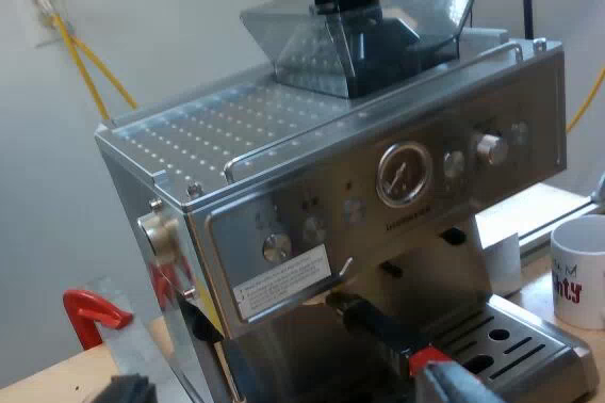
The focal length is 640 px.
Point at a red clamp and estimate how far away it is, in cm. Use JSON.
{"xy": [94, 315], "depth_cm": 83.8}
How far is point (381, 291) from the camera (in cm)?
61.4
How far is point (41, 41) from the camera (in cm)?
131.0
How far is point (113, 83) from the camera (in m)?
1.412
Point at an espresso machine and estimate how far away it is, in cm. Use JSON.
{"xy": [349, 203], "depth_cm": 42.8}
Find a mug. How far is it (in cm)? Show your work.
Position in the image: (584, 272)
Opposite edges: (577, 218), (577, 327)
Size in the image = 327 - 218 = 109 px
True size: about 11.7 cm
Distance = focal length * true size / size in the image = 640 * 11.7 / 109 = 68.7 cm
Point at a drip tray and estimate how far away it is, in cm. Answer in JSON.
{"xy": [520, 352], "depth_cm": 59.4}
